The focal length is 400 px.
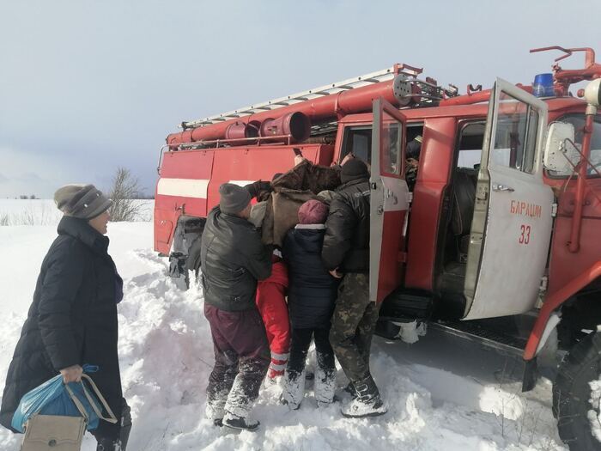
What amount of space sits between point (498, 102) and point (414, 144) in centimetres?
111

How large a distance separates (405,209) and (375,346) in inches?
65.0

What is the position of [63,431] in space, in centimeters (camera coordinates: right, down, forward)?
(-117, 102, 198)

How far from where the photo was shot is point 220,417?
2932 mm

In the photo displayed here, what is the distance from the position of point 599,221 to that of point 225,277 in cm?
259

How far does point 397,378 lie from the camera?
3.41 meters

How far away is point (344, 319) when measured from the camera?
306 centimetres

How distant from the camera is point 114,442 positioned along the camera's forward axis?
7.82 ft

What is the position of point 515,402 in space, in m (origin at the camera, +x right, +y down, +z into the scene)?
(1.71, 1.41, 3.19)

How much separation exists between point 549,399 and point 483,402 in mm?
553

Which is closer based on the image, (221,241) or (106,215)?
(106,215)

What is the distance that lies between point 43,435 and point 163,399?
1319 mm

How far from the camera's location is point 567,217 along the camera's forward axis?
2873mm

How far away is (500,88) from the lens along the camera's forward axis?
2.60m

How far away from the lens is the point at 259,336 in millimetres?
2949

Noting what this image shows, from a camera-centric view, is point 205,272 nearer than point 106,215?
No

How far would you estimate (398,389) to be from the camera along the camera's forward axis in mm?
3293

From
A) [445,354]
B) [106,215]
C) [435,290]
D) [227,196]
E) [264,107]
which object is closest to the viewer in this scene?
[106,215]

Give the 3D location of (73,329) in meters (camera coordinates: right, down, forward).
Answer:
(-1.21, 0.55, 2.13)

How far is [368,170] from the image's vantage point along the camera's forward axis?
11.0ft

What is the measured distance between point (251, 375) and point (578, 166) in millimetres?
2690

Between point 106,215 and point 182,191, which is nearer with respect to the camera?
point 106,215

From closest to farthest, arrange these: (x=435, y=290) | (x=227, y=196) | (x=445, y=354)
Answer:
(x=227, y=196) < (x=435, y=290) < (x=445, y=354)
